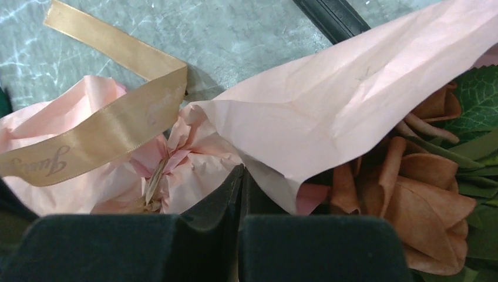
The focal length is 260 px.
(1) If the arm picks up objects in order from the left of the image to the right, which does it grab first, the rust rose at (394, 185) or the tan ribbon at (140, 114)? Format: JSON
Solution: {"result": "the tan ribbon"}
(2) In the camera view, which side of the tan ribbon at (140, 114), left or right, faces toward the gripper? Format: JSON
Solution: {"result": "right"}
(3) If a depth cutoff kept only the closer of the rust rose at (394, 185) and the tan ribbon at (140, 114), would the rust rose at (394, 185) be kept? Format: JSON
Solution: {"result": "yes"}
